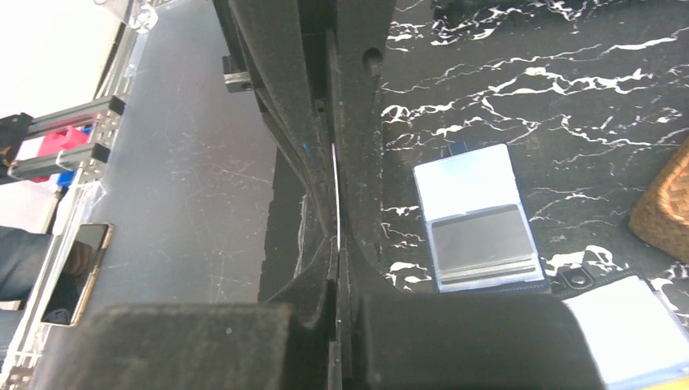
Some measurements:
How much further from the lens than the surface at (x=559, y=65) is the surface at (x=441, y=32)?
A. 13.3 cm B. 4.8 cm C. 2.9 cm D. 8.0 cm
D
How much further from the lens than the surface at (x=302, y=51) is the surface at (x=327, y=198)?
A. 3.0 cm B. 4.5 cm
A
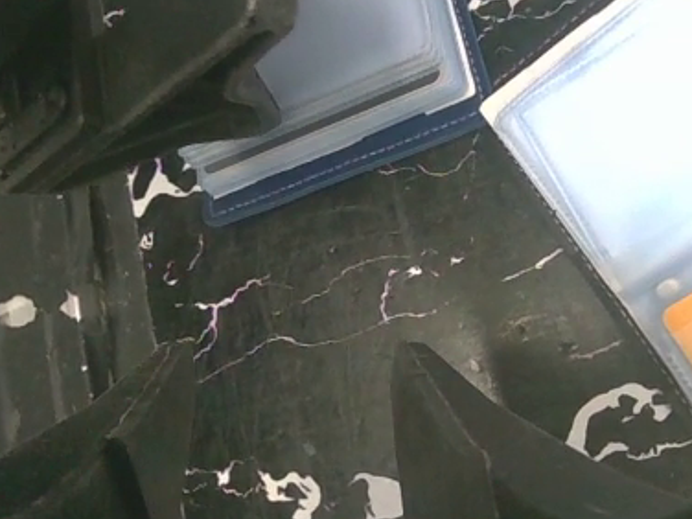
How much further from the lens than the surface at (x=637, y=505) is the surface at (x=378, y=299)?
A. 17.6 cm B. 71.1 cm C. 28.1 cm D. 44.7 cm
A
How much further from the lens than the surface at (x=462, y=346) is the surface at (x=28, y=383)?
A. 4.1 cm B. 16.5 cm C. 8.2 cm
C
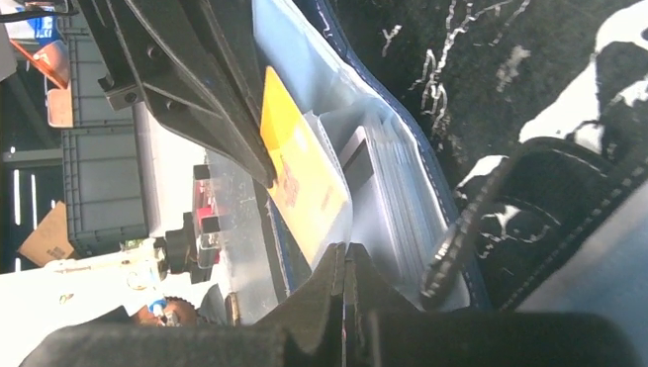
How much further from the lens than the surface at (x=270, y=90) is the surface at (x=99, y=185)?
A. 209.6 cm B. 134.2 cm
A
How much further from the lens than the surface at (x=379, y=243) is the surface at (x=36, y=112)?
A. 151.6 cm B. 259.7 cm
B
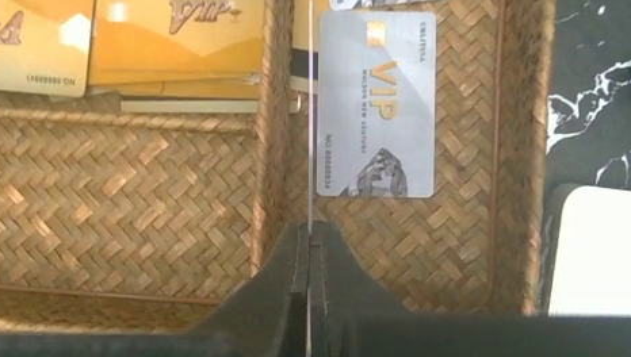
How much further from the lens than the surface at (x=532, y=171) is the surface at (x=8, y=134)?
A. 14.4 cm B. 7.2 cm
B
